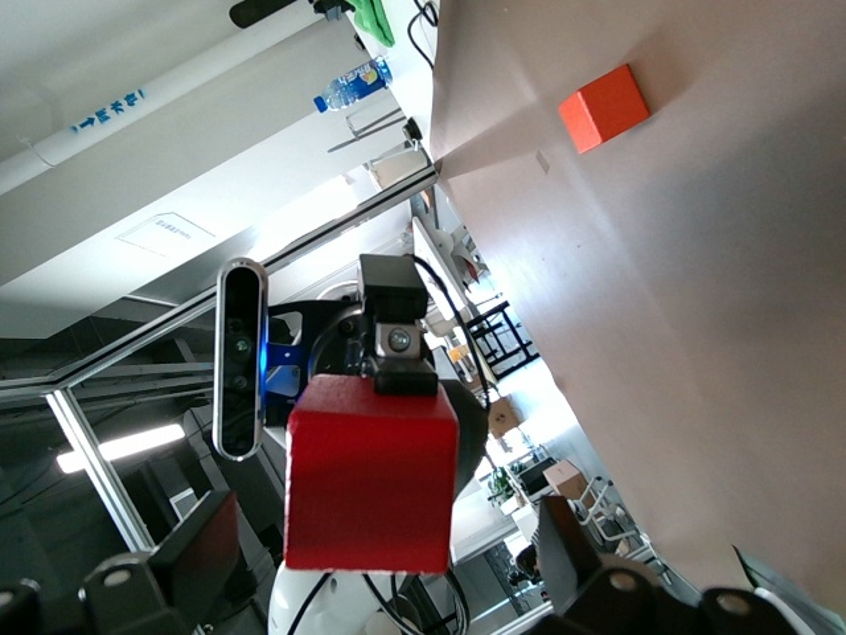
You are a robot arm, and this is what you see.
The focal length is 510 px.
range to the red block @ (370,488) from gripper tips (cm) = 3
